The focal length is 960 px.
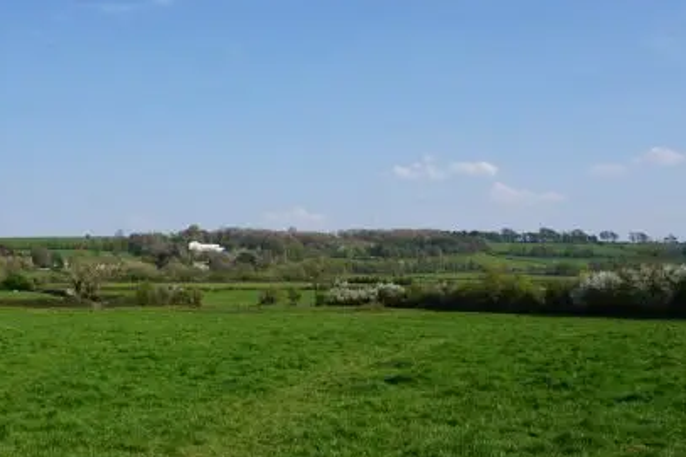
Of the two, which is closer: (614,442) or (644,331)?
(614,442)

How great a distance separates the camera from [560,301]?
62.7 m

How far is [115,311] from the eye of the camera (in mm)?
61383

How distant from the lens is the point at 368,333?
3704 centimetres

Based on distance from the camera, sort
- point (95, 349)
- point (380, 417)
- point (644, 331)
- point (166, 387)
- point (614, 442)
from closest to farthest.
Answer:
point (614, 442)
point (380, 417)
point (166, 387)
point (95, 349)
point (644, 331)

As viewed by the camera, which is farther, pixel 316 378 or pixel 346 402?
pixel 316 378

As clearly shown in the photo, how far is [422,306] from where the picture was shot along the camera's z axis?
68365 millimetres

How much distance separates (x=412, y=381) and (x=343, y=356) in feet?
21.2

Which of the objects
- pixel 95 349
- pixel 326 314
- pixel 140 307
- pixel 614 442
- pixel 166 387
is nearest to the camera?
pixel 614 442

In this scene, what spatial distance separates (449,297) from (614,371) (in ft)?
151

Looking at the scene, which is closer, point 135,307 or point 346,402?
point 346,402

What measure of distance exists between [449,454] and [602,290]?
162 feet

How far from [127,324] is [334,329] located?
395 inches

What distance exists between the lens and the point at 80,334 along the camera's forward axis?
34839 mm

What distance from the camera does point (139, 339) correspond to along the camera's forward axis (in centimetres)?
3240

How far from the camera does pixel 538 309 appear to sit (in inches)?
2487

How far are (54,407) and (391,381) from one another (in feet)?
25.5

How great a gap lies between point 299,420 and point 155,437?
276 centimetres

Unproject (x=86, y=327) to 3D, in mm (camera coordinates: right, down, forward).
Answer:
(-10712, 4182, 39104)

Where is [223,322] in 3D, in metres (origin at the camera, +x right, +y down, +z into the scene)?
(-5.52, 4.37, 43.74)

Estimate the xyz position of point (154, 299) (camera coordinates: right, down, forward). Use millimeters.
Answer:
(-15361, 5794, 76679)

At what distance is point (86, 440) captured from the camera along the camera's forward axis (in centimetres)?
1512

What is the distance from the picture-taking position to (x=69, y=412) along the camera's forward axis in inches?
693
